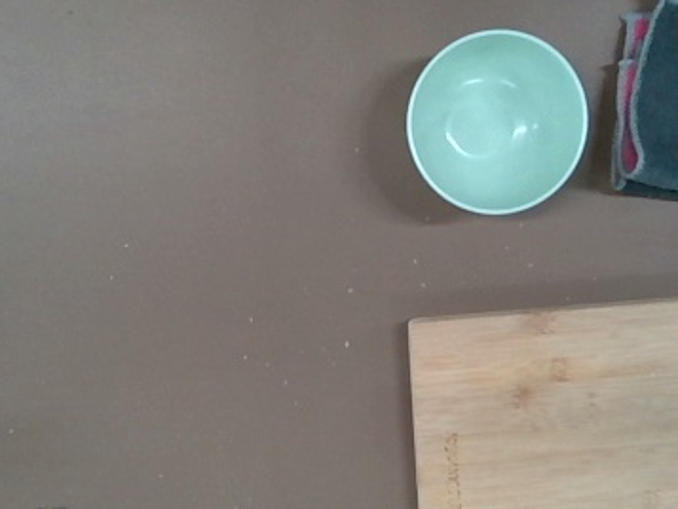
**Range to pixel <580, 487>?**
55.8 cm

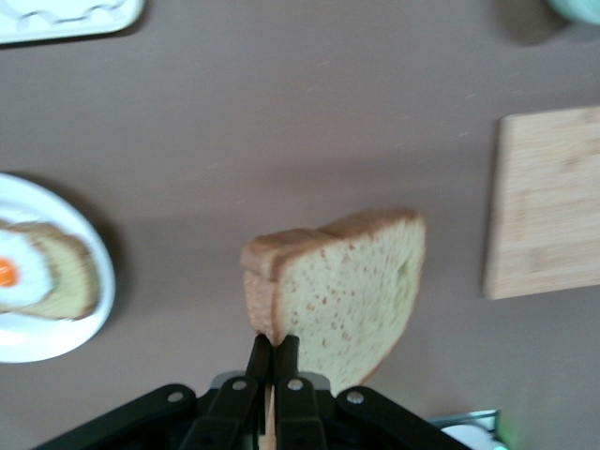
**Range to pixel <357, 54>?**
37.1 cm

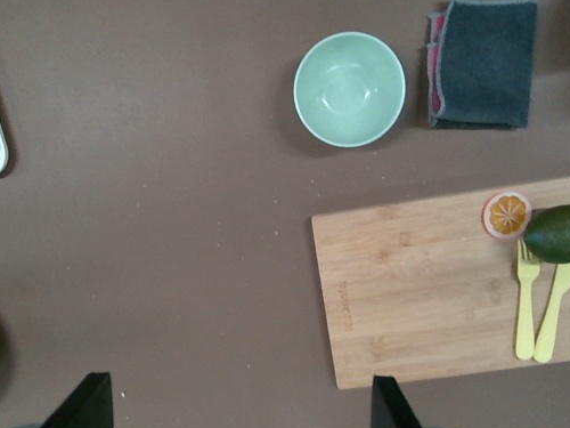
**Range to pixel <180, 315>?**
59.0 cm

